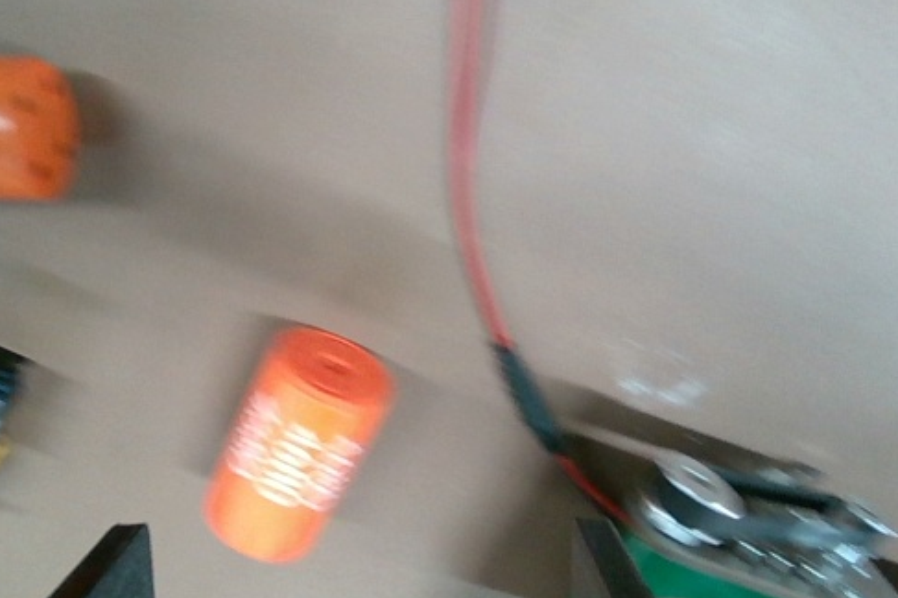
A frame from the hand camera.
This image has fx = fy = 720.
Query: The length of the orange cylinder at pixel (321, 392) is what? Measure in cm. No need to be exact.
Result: Around 9 centimeters.
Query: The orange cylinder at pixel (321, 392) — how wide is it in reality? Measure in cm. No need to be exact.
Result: Around 5 centimeters.
